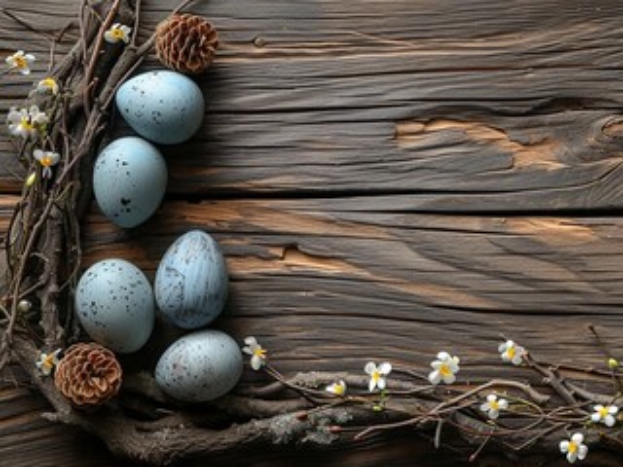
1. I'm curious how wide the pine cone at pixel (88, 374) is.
2.9 cm
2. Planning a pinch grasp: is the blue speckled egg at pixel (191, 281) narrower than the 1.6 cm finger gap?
no
